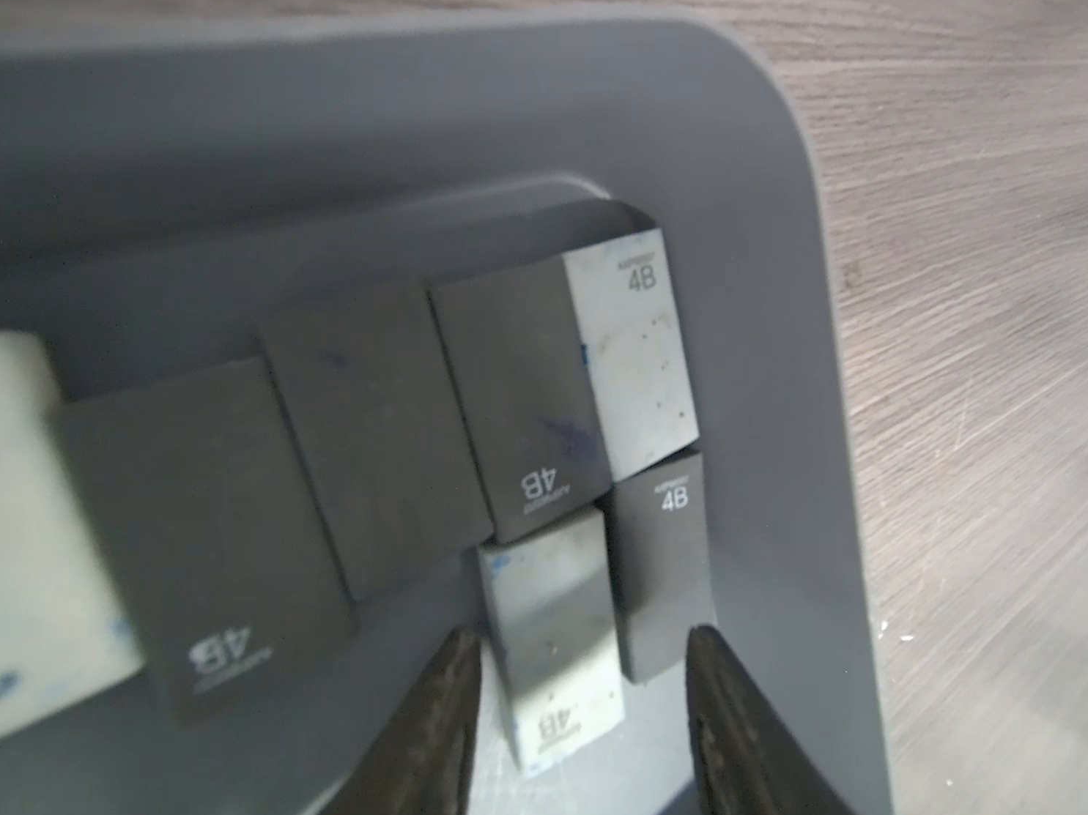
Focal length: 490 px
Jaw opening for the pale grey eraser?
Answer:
About 2.4 cm.
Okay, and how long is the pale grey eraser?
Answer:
About 4.2 cm.
